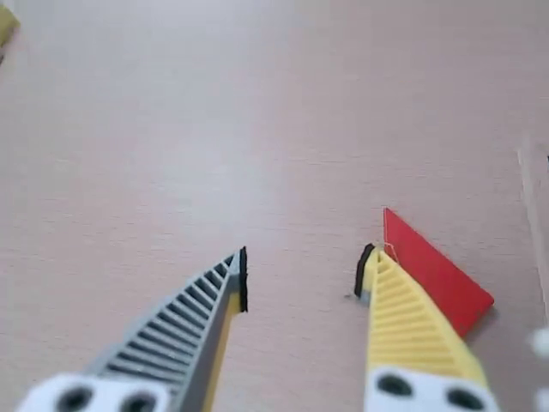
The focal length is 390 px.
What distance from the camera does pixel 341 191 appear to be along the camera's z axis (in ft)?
0.76

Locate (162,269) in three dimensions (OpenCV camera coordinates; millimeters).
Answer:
(-62, 41, 234)

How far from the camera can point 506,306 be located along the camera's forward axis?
0.19 metres

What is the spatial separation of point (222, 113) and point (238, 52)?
0.06m

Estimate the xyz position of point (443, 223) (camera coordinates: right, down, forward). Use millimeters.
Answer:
(96, 12, 212)

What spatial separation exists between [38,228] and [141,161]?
3.22 inches

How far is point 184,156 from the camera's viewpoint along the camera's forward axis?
0.27 meters

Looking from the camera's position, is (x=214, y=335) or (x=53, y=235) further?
(x=53, y=235)

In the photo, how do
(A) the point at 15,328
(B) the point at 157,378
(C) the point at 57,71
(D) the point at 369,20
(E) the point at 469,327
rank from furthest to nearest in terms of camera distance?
(C) the point at 57,71 → (D) the point at 369,20 → (A) the point at 15,328 → (E) the point at 469,327 → (B) the point at 157,378

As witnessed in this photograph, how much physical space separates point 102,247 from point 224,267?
0.16 m

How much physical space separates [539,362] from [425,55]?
189 millimetres

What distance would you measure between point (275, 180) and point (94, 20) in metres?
0.24

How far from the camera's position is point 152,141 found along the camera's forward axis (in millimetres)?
276

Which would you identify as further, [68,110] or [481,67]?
[68,110]

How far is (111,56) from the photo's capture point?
319 mm

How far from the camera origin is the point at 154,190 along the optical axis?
25.8cm

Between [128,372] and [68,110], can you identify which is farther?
[68,110]

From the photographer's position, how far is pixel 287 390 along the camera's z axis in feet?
0.64

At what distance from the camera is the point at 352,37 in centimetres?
27.7

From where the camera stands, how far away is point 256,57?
0.29 m

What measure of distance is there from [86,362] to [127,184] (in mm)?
111

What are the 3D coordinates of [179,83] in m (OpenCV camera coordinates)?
(-0.064, -0.088, 0.294)

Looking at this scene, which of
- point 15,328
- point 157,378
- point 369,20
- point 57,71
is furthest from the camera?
point 57,71
